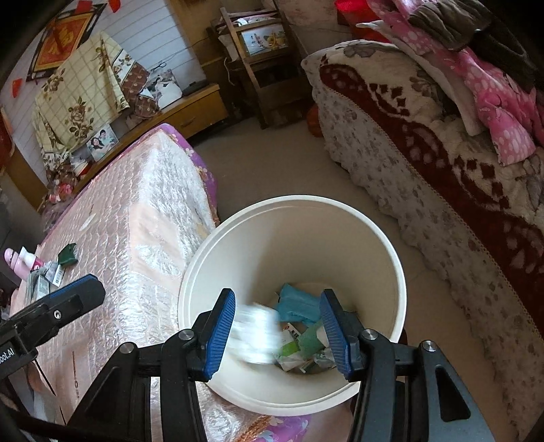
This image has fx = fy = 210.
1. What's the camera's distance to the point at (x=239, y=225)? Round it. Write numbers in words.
twenty-nine centimetres
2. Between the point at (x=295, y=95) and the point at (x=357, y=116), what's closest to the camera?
the point at (x=357, y=116)
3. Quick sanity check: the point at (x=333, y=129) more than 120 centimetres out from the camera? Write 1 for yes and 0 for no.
0
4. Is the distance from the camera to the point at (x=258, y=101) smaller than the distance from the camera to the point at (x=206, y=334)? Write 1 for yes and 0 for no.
0
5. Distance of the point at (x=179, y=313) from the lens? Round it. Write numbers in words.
twenty-two centimetres
